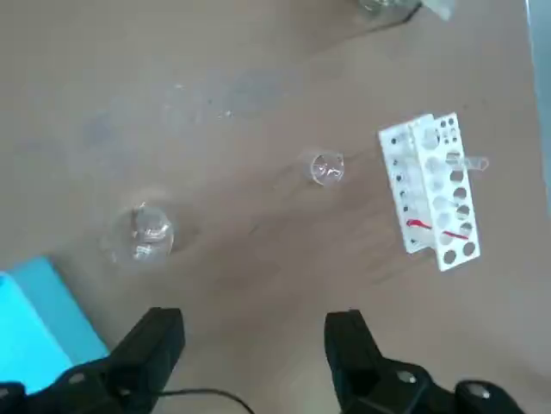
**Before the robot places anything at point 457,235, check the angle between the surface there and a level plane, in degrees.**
5

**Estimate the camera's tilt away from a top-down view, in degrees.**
16

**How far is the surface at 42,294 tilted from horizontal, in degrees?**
85

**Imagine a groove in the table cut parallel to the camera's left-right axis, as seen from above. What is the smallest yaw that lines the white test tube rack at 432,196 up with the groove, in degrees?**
72

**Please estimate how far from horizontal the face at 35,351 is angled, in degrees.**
0

